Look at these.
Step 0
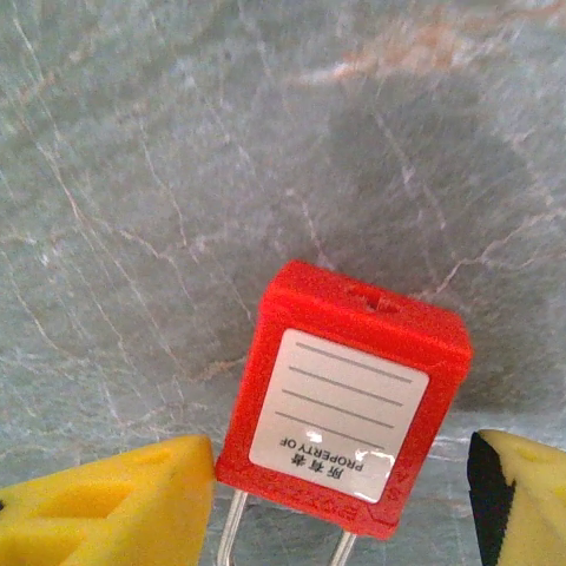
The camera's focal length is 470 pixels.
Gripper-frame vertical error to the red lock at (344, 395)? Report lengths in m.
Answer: up: 0.02 m
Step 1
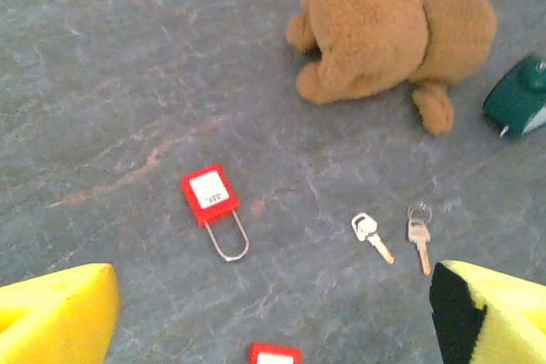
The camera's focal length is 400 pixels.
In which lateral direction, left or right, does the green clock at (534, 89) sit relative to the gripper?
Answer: right
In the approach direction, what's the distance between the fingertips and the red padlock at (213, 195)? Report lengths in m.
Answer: 0.23 m
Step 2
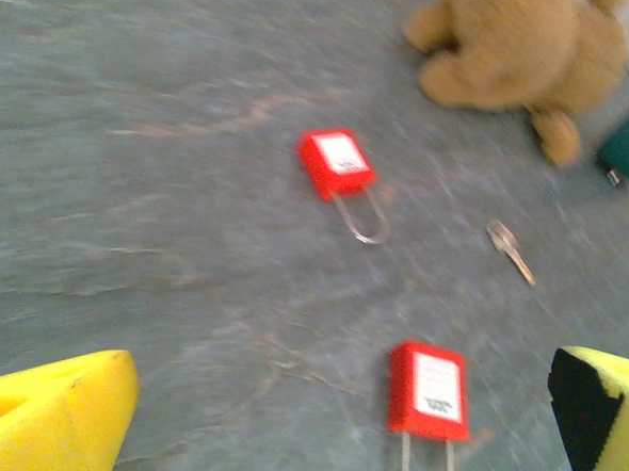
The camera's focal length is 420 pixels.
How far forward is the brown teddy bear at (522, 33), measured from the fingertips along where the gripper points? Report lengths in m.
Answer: 0.30 m
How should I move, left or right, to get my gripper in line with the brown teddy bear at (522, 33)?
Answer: right
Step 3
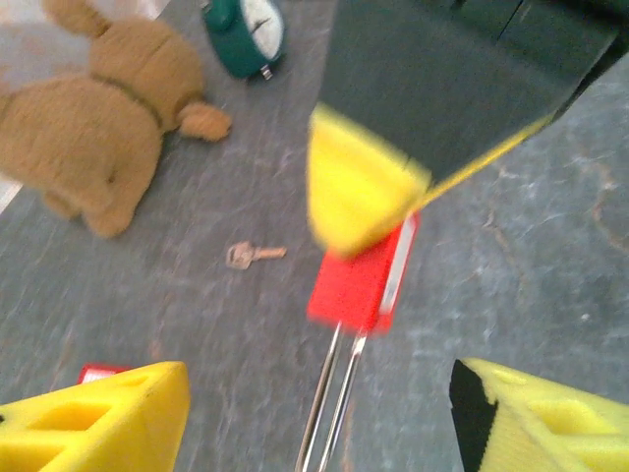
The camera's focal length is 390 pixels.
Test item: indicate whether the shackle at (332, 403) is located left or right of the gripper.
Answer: right
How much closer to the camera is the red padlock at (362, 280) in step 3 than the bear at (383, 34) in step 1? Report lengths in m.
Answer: 0.26 m
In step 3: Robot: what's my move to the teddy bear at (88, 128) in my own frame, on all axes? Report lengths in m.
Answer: left: 0.20 m, up: 0.01 m, forward: 0.27 m
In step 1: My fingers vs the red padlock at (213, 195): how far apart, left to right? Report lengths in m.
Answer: left: 0.05 m
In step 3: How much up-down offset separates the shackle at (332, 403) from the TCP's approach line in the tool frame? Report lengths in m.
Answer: down: 0.13 m
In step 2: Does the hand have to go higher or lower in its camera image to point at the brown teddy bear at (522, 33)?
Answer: up
